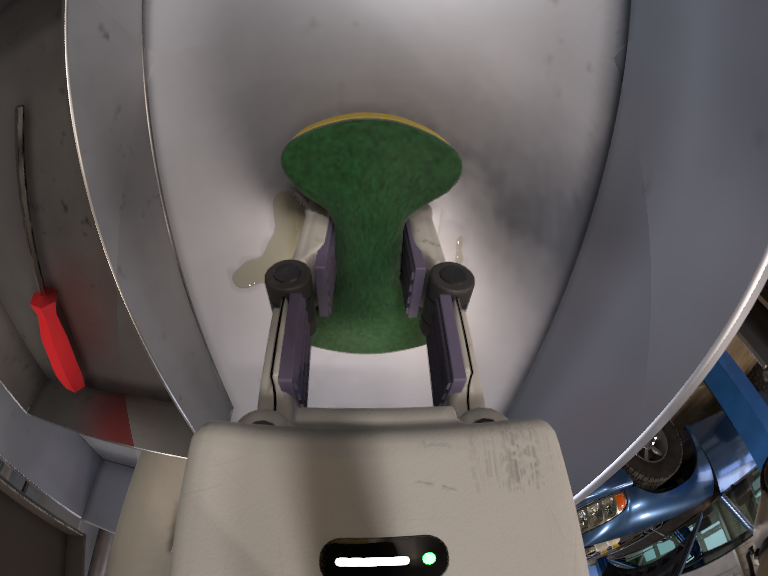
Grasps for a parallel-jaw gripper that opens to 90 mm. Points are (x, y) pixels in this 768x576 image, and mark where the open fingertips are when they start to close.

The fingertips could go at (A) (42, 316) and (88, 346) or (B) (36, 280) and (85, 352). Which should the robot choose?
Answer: A

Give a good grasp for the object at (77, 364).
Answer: [[23, 258], [64, 260]]

